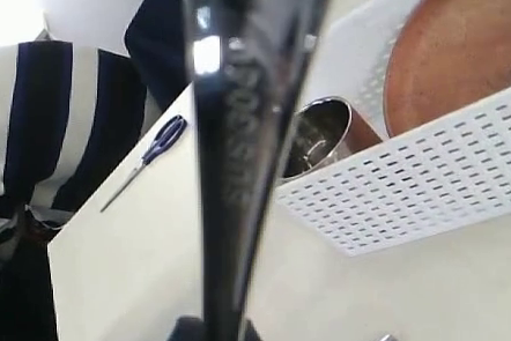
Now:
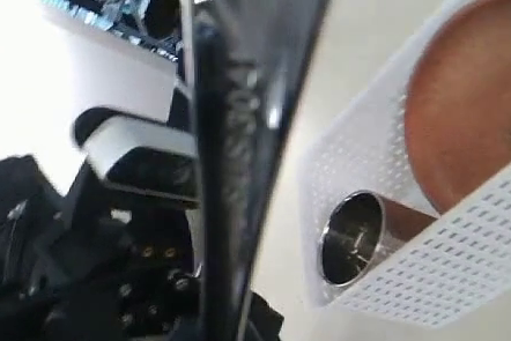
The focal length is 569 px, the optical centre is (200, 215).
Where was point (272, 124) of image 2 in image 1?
moved
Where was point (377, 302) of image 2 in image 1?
[310, 206]
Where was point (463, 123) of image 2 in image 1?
[447, 65]
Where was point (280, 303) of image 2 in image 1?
hidden
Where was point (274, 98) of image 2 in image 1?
moved
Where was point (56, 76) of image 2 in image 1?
out of view
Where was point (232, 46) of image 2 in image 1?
moved
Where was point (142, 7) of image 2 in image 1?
out of view
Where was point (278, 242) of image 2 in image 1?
hidden
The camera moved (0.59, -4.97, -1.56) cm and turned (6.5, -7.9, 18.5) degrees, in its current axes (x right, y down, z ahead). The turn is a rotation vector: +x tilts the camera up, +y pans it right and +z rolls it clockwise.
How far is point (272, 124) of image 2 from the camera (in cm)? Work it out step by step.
In image 1: it moved, so can't triangulate
Depth by eye ≈ 7.3 cm
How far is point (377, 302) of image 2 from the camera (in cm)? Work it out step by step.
In image 1: (310, 206)
Lens distortion: small
With the camera's turn undone = (310, 206) rotated by (-6.5, 7.9, -18.5) degrees = (395, 222)
Shift in y = 222 − 302 = -80 px
Pixels from centre = 222 − 215 = 7 px
Depth = (focal length × move down − pixels from centre × move ahead) / shift = (569 × (-4.97) − 7 × (-1.56)) / (-80) = (-2827.93 − (-10.92)) / (-80) = -2817.01 / (-80) = 35.2 cm
